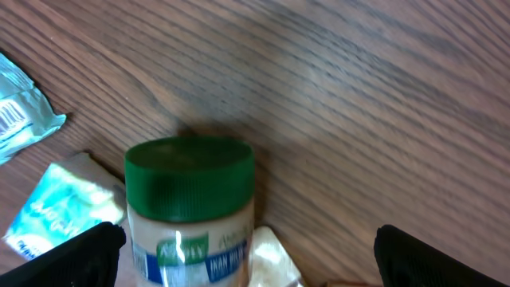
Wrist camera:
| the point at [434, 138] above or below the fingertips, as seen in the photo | above |
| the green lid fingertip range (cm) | 4 |
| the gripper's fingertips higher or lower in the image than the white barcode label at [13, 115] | lower |
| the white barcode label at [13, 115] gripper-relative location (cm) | left 14, then up 2, then forward 7 |
